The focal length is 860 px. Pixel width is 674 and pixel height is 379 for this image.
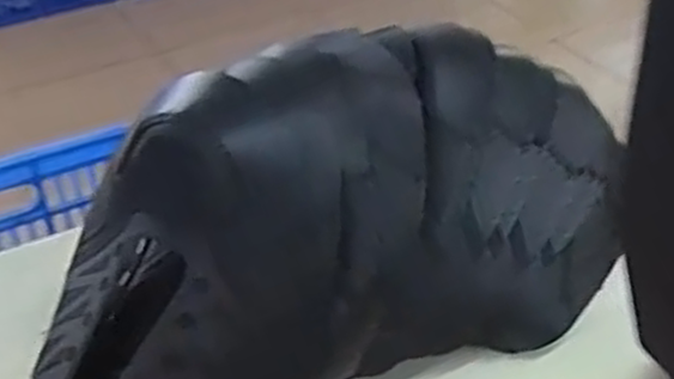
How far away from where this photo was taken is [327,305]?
43.7cm

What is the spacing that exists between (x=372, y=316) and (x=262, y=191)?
90 mm

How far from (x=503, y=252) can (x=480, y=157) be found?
58 millimetres

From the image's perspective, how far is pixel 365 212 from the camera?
44.2cm

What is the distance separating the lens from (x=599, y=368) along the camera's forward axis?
1.785 ft

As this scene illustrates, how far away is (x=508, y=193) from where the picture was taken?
491mm

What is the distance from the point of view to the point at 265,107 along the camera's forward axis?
446mm

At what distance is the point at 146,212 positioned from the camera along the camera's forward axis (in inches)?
17.58

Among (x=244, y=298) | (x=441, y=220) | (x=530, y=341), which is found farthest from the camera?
(x=530, y=341)

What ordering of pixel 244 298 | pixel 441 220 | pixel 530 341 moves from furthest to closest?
pixel 530 341
pixel 441 220
pixel 244 298

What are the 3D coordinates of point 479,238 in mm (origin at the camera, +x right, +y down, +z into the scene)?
(82, 28, 489)

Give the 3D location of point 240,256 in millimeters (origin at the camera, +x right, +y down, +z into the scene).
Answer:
(-47, 33, 424)

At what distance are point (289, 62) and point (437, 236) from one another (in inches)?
4.89

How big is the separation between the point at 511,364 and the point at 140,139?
274 millimetres

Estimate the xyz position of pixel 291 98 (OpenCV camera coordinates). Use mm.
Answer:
(-23, -47, 455)

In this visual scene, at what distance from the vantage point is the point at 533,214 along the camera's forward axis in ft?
1.643

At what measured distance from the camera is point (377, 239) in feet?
1.477

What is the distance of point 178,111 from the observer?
0.437 metres

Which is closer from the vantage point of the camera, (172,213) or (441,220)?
(172,213)

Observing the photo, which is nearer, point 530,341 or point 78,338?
point 78,338

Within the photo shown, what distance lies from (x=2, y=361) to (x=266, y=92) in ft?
0.941

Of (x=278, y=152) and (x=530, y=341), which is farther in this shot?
(x=530, y=341)

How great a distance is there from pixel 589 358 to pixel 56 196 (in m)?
0.697
